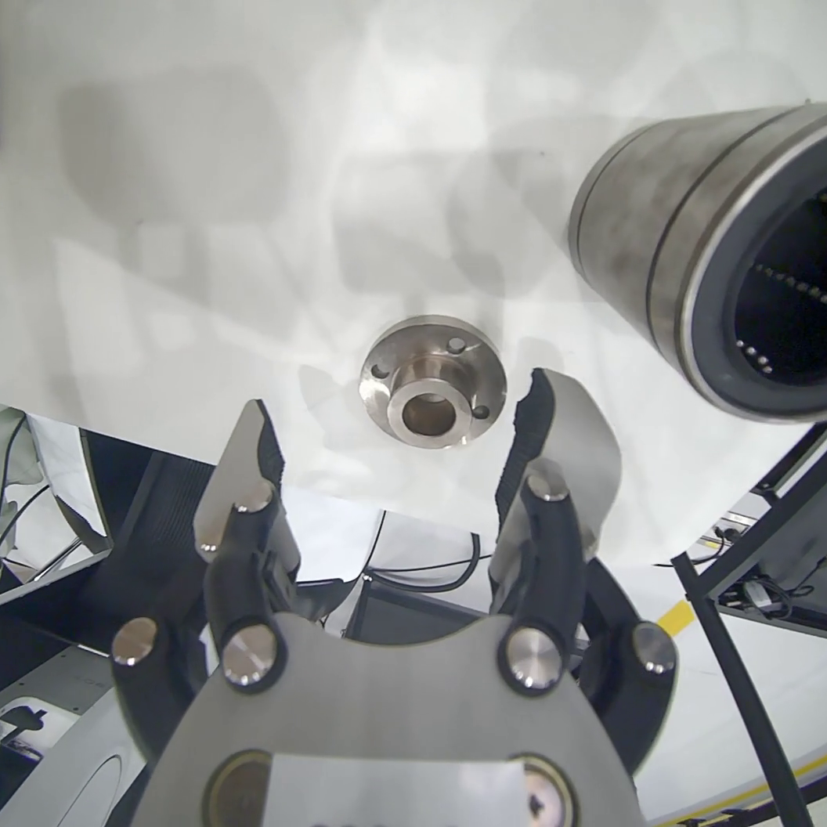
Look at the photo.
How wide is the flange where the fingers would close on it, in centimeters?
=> 5.4 centimetres
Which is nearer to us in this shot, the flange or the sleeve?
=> The sleeve
